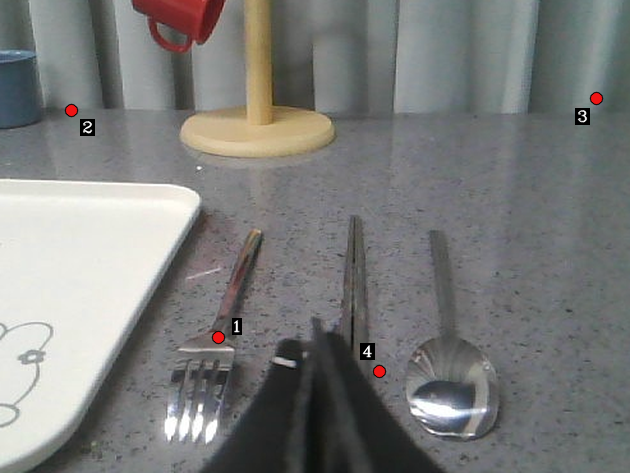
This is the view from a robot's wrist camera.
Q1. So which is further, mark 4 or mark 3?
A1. mark 3

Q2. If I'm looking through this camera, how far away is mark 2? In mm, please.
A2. 696

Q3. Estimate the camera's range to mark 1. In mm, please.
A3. 273

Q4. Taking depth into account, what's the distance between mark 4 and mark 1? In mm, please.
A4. 71

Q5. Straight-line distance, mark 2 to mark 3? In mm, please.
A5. 574

